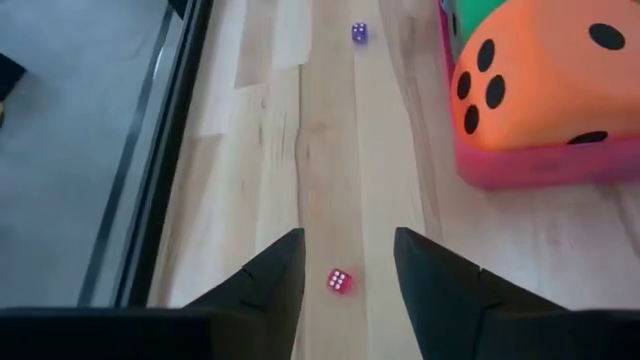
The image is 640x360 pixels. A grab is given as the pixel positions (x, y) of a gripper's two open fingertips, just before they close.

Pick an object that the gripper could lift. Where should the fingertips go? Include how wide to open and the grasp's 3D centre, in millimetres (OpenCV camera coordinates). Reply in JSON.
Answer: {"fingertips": [[327, 306], [351, 258]], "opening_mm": 37, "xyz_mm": [12, 70, 228]}

